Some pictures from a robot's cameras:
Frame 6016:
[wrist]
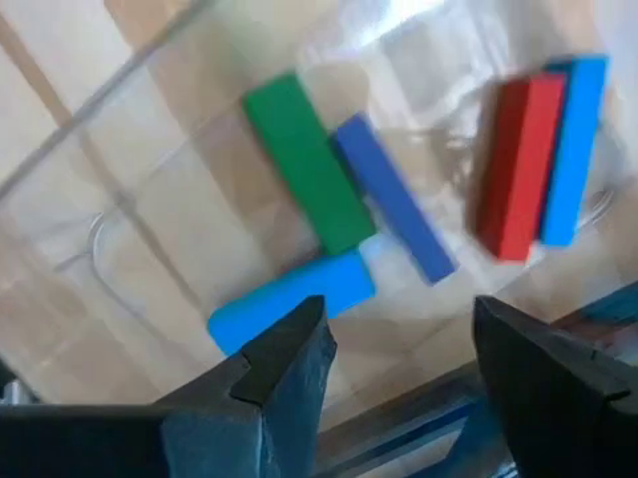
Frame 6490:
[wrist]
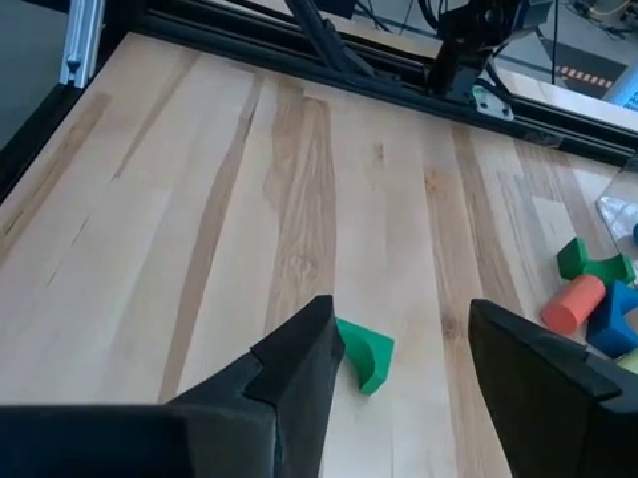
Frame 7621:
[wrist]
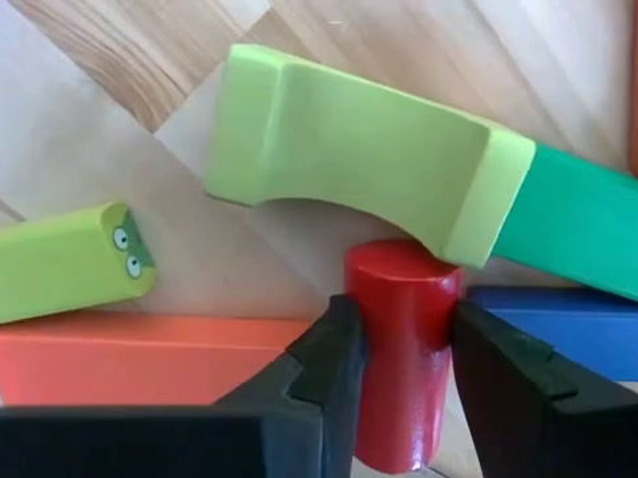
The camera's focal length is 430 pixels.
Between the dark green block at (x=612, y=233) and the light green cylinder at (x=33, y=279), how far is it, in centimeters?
The dark green block at (x=612, y=233) lies at a distance from the light green cylinder at (x=33, y=279) of about 13.6 cm.
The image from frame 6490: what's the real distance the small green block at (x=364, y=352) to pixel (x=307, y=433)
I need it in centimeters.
The vector from the small green block at (x=364, y=352) to pixel (x=307, y=433) has a length of 20.4 cm.
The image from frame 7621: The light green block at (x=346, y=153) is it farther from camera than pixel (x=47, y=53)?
no
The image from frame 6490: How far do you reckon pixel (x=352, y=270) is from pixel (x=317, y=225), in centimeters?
From pixel (x=352, y=270) to pixel (x=317, y=225) it is 5.1 cm.
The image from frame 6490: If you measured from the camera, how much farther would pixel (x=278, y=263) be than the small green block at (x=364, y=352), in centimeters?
Along the viewing axis, pixel (x=278, y=263) lies beyond the small green block at (x=364, y=352) by 5.5 cm.
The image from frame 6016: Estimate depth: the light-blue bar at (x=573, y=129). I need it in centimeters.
The light-blue bar at (x=573, y=129) sits 15.5 cm from the camera.
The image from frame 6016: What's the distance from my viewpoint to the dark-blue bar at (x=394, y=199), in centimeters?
The dark-blue bar at (x=394, y=199) is at a depth of 16.6 cm.
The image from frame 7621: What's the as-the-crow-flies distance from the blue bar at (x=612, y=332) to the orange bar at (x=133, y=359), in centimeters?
A string stretched from the blue bar at (x=612, y=332) to the orange bar at (x=133, y=359) would measure 12.3 cm.
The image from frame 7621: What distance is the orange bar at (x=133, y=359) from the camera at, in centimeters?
The distance from the camera to the orange bar at (x=133, y=359) comes out to 11.8 cm.
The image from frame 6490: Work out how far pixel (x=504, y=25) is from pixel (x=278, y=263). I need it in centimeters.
The Euclidean distance from pixel (x=504, y=25) to pixel (x=278, y=263) measures 33.2 cm.
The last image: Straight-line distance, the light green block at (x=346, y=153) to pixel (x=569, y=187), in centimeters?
The distance from the light green block at (x=346, y=153) to pixel (x=569, y=187) is 4.9 cm.
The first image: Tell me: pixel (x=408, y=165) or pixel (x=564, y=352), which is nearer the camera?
From the camera's viewpoint, the closer of pixel (x=408, y=165) and pixel (x=564, y=352) is pixel (x=564, y=352).
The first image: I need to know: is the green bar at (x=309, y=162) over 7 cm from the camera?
yes
